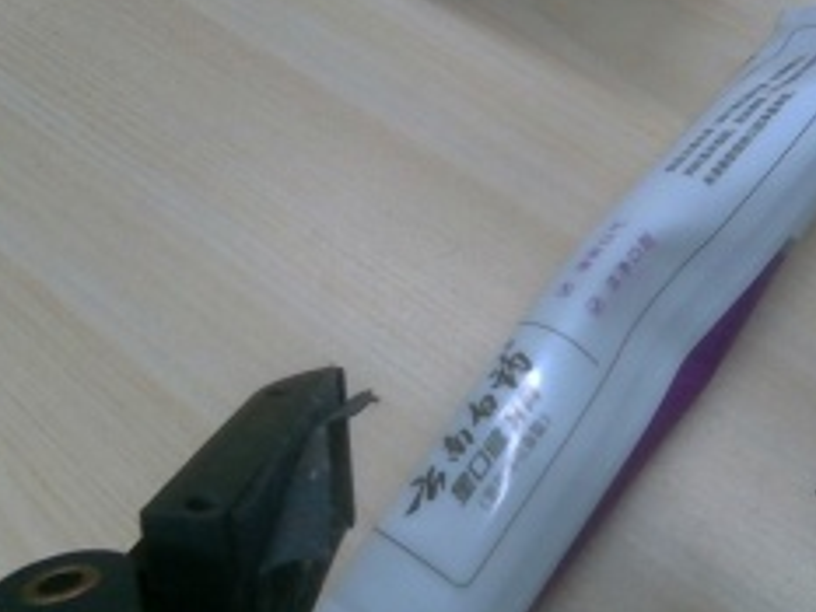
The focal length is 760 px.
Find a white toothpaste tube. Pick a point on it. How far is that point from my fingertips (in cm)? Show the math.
Where the fingertips would meet: at (584, 407), depth ≈ 11.2 cm
White toothpaste tube: at (604, 365), depth ≈ 13.2 cm
Ahead = object depth − fingertip depth = 13.2 − 11.2 = 2.0 cm
Right of the fingertips ≈ 0.5 cm
Down from the fingertips ≈ -0.6 cm
Distance = √(ahead² + right² + down²) = √(2.0² + 0.5² + (-0.6)²) = 2.1 cm
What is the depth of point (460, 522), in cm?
11.8
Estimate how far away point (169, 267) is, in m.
0.17
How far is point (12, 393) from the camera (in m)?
0.16
